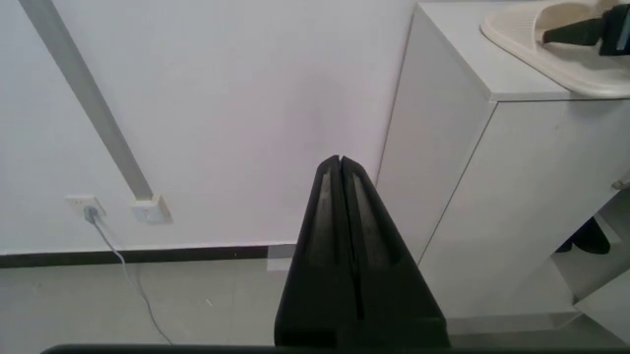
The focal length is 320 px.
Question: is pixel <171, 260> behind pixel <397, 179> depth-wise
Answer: Yep.

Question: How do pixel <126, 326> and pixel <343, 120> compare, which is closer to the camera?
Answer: pixel <343, 120>

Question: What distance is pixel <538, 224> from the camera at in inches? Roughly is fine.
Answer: 18

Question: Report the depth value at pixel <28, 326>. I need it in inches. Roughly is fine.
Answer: 28

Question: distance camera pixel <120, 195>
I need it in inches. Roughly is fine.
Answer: 26

